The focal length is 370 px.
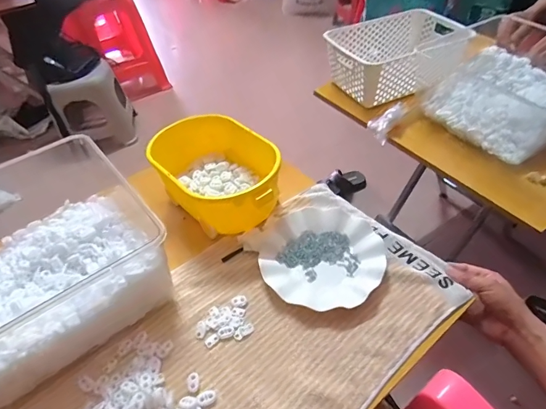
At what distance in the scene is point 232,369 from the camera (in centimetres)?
45.5

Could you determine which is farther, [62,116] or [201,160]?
[62,116]

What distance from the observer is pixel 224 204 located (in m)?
0.55

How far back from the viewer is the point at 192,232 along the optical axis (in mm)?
672

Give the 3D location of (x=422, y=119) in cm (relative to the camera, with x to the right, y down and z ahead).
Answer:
(31.8, -17.9, 78.1)

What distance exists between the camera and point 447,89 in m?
0.80

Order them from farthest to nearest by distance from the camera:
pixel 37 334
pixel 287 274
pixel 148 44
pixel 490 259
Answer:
pixel 148 44 > pixel 490 259 > pixel 287 274 > pixel 37 334

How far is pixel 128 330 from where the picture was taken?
19.81 inches

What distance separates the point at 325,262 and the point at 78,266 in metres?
0.35

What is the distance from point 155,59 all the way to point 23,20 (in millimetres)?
559

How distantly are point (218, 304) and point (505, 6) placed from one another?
175.5 centimetres

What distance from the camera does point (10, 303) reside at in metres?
0.47

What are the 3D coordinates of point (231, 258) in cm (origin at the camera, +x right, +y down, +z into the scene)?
(-6.4, 8.5, 58.1)

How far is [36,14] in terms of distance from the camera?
69.73 inches

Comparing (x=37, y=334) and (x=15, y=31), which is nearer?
(x=37, y=334)

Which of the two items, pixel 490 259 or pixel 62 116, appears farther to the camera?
pixel 62 116

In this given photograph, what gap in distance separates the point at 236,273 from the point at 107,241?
0.19 metres

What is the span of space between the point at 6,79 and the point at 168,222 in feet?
4.93

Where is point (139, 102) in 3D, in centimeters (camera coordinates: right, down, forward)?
(-64.2, -48.8, 187.0)

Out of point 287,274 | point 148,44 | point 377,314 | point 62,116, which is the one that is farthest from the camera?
point 148,44

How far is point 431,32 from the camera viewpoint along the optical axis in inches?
37.97

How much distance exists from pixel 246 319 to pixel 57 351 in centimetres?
22.1

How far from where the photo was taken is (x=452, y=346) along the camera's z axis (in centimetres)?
92.4
